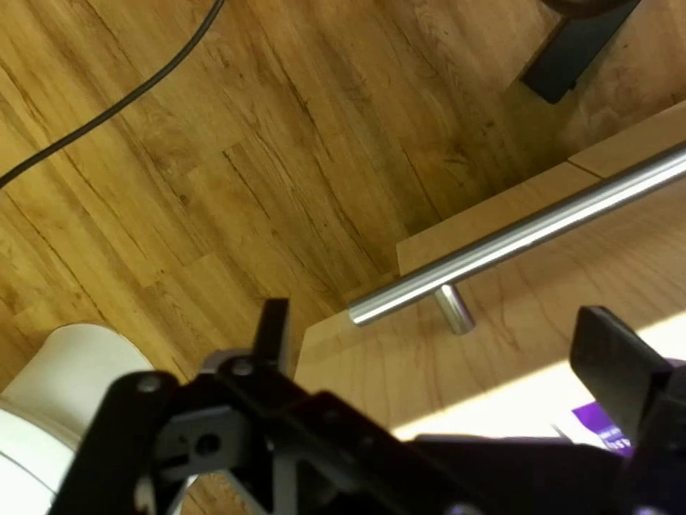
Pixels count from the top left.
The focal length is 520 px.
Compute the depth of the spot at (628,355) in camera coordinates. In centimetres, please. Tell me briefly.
Close to 13.1 centimeters.
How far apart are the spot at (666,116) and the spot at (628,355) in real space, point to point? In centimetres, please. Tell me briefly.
Looks like 82.5 centimeters.
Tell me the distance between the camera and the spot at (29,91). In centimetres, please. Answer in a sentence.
I'd say 94.6 centimeters.
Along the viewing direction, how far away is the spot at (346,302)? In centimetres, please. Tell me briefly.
107.3 centimeters from the camera.
